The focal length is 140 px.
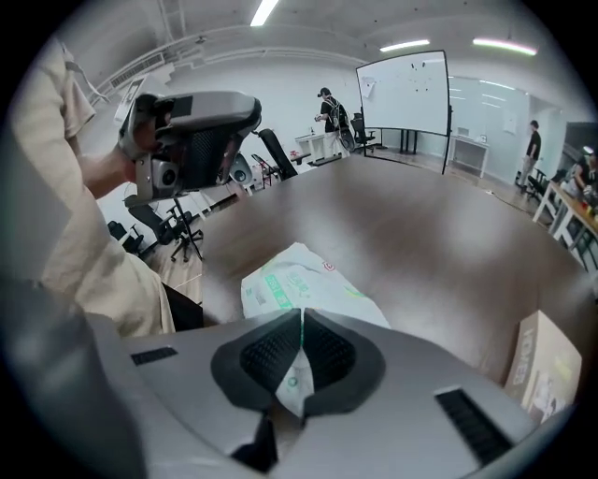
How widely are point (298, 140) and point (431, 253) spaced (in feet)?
12.08

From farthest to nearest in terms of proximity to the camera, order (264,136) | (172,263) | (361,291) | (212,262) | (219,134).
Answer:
(172,263) → (264,136) → (212,262) → (361,291) → (219,134)

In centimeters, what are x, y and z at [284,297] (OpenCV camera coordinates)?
(-1.9, 6.0, 14.2)

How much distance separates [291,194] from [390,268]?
0.37 metres

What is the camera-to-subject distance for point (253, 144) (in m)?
2.58

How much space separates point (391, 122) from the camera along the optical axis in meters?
1.26

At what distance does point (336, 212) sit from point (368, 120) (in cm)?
216.8

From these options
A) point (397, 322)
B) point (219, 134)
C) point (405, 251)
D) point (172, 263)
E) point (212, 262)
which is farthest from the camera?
point (172, 263)

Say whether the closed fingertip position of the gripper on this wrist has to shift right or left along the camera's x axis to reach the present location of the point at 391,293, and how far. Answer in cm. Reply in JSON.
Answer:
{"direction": "right", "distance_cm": 12.3}

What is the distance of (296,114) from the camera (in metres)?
2.66

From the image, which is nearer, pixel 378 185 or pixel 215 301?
pixel 215 301

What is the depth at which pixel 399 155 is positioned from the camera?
9.869ft

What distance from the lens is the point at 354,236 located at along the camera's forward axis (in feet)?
0.83

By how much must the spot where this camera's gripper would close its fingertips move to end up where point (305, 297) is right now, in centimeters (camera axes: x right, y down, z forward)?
(0.9, 0.5, 3.1)

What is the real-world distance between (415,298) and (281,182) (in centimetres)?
58.3

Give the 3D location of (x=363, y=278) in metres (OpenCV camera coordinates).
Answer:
(0.087, 0.054, 0.189)

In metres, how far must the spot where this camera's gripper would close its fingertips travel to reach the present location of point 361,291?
0.11

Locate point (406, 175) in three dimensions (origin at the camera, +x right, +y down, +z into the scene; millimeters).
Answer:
(365, -229, 404)

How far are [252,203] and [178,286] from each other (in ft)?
5.53

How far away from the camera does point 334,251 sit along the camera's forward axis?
23.8 cm

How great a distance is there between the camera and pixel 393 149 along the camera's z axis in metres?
3.56

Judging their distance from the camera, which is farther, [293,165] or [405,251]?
[293,165]

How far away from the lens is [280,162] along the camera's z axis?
1.01 meters

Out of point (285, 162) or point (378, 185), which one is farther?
point (285, 162)

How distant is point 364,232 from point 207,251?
1.219 feet

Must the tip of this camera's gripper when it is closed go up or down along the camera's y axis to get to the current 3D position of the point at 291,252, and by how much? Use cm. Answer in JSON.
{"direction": "up", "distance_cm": 3.7}

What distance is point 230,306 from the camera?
7.79 inches
